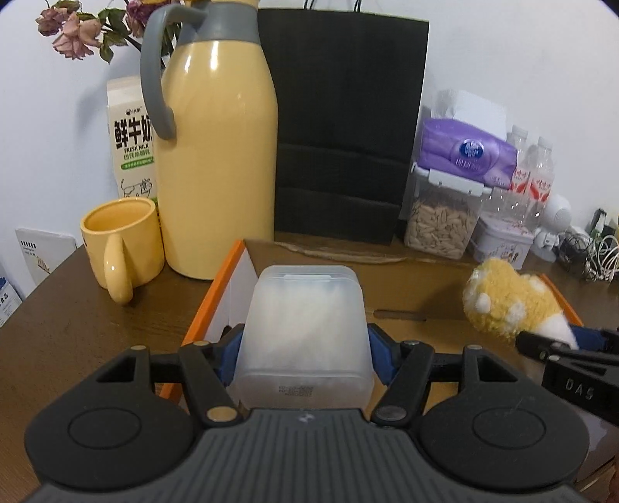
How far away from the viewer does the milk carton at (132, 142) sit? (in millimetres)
I'd estimate 318 mm.
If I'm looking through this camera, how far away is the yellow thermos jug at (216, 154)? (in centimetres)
I'd say 24.5 cm.
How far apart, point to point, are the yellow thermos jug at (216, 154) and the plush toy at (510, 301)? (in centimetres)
Somewhere around 27.4 cm.
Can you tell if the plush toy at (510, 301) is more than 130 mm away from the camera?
yes
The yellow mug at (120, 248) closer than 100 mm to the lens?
no
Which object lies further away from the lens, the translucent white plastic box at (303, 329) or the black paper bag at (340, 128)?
Looks like the black paper bag.
